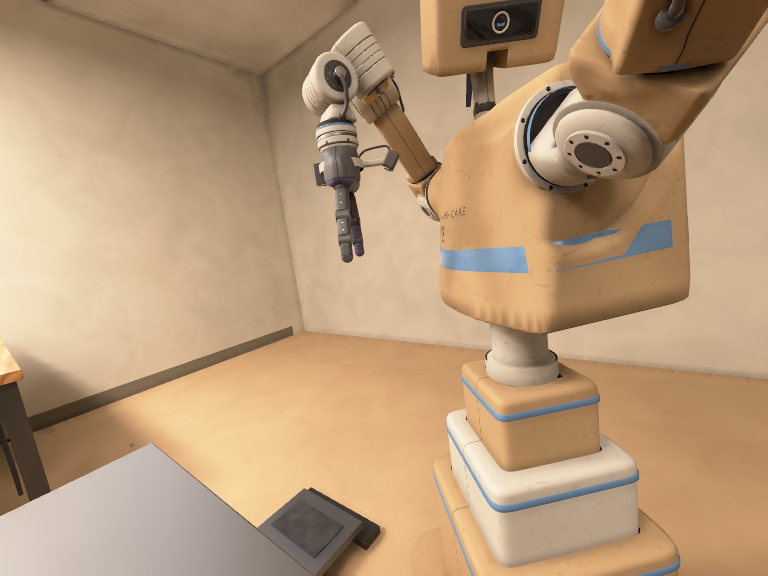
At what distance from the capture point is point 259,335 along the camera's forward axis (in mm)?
3741

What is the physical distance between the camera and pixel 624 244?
0.378m

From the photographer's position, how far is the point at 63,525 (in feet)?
1.000

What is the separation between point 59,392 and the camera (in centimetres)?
245.5

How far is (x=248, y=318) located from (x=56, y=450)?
181.5 cm

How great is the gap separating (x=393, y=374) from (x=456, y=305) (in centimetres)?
204.4

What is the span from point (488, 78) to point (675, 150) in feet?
0.938

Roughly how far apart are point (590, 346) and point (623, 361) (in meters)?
0.202

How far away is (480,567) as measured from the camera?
527 millimetres

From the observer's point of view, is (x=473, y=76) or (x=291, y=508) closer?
(x=473, y=76)

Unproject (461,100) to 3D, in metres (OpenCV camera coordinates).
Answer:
(0.587, -1.421, 2.469)

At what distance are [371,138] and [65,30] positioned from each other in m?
2.469

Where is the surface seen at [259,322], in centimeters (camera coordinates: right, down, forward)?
(-143.1, 39.6, 374.4)

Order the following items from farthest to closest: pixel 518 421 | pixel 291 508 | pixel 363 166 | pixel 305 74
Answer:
1. pixel 305 74
2. pixel 291 508
3. pixel 518 421
4. pixel 363 166

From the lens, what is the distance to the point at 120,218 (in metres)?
2.759

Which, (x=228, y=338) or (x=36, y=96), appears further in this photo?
(x=228, y=338)

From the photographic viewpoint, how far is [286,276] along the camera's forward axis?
13.247 ft

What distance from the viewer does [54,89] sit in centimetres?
245.9

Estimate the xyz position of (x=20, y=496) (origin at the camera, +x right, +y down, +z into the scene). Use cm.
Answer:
(-183.1, 105.1, 164.1)

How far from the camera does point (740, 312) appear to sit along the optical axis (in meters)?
1.787

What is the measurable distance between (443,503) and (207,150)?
12.298 feet

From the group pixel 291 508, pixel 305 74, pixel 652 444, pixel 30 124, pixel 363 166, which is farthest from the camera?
pixel 305 74

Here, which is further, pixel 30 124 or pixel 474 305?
pixel 30 124
